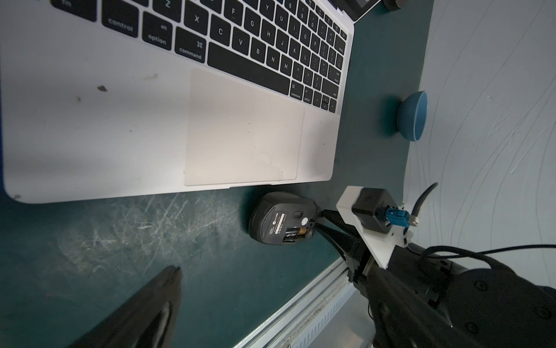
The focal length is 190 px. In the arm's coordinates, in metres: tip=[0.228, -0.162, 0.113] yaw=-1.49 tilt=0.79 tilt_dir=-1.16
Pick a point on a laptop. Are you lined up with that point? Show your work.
Laptop: pixel (157, 96)
Going straight down, the gripper lands at: (192, 210)
Error right in the image ≈ -0.017 m
Error up in the image ≈ 0.086 m
Image right, in the arm's axes = (cos(yaw), sin(yaw)) = (cos(-1.49), sin(-1.49)) = (0.081, -0.997)
Image up, in the arm's axes = (-sin(yaw), cos(yaw)) = (0.997, 0.081)
Move = error right · image right + error up · image up = -0.017 · (0.081, -0.997) + 0.086 · (0.997, 0.081) = (0.084, 0.024) m
New position = tip + move = (0.228, -0.162) + (0.084, 0.024) = (0.312, -0.138) m
Distance to move = √(0.084² + 0.024²) = 0.087 m
Lined up (within 0.02 m)? 0.087 ≥ 0.02, so no
